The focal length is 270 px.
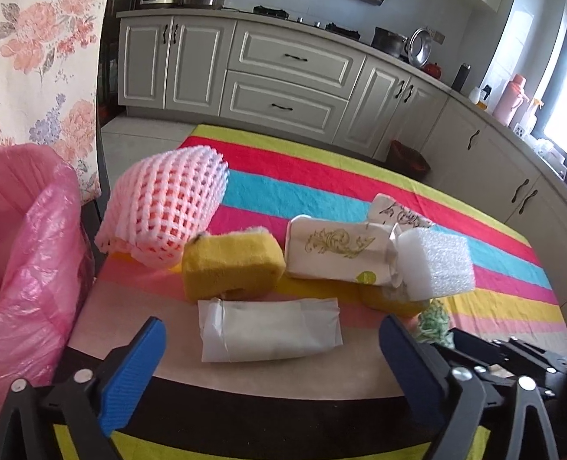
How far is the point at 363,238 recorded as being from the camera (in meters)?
0.195

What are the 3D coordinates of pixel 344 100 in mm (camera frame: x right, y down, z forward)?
(369, -775, 1436)

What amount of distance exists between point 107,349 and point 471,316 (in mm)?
360

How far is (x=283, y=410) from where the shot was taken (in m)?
0.146

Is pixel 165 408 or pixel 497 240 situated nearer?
pixel 165 408

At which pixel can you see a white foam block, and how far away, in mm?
(434, 264), 171 mm

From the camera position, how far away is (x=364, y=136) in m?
1.592

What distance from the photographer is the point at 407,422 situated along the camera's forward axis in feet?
0.496

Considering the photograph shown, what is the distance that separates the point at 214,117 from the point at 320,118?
2.193 feet

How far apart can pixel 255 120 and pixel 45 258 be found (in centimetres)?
163.1

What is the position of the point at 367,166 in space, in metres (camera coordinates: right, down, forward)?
(0.138, -0.105, 0.414)

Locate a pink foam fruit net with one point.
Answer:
(167, 207)

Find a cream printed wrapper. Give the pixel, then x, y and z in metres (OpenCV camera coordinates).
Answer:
(334, 249), at (0.041, 0.015, 0.210)

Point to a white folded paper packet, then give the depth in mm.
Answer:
(269, 333), 160 mm

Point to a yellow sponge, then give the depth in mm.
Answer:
[230, 266], 157 mm

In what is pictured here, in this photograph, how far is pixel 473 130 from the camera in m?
1.084

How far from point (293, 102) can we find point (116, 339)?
5.193 feet

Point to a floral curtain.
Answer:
(13, 56)

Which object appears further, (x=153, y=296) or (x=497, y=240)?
(x=497, y=240)

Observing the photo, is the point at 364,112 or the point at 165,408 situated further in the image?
the point at 364,112

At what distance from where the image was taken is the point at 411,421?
15.2 centimetres

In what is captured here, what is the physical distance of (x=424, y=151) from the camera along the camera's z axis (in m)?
1.550

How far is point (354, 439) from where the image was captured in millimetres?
138
